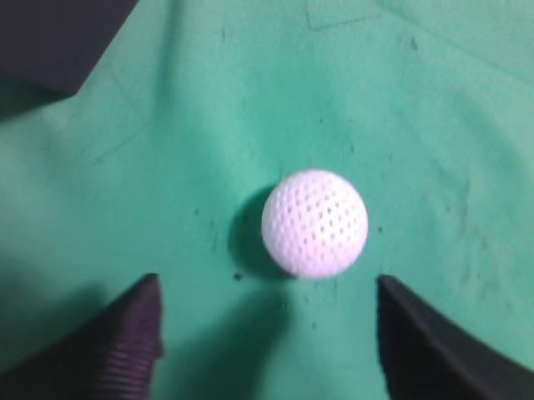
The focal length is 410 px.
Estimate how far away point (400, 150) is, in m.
0.176
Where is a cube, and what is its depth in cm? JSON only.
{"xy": [58, 37], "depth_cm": 14.3}
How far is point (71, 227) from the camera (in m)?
0.189
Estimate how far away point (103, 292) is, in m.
0.190
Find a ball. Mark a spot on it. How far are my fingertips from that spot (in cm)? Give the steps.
Where the fingertips would meet: at (264, 270), depth ~ 12.1 cm
Ball: at (314, 222), depth ~ 14.3 cm
Ahead = object depth - fingertip depth = 14.3 - 12.1 = 2.2 cm
Right of the fingertips ~ 1.7 cm
Down from the fingertips ~ -1.2 cm
Distance = sqrt(ahead**2 + right**2 + down**2) = sqrt(2.2**2 + 1.7**2 + (-1.2)**2) = 3.0 cm
